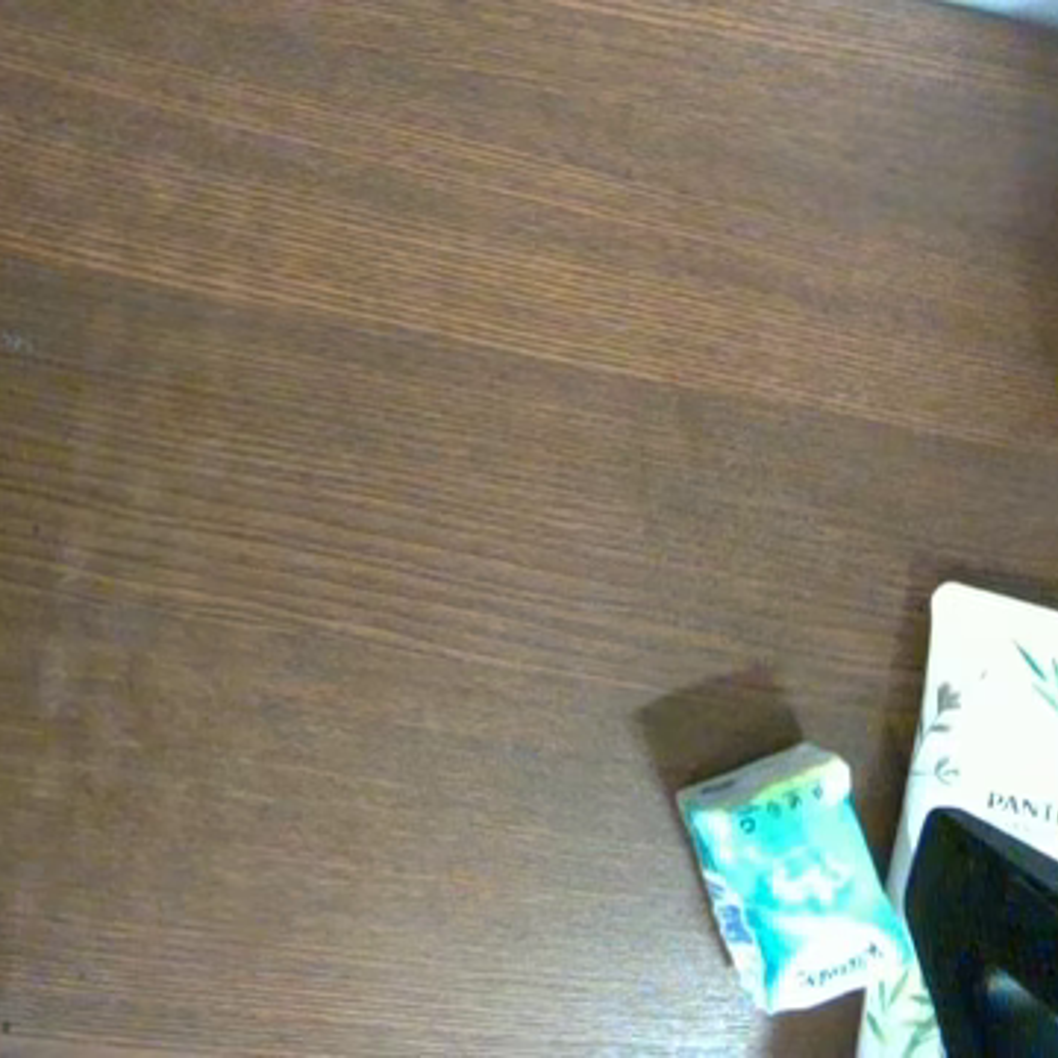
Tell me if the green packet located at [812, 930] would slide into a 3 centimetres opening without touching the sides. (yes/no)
No.
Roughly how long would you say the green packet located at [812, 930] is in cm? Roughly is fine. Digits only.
7
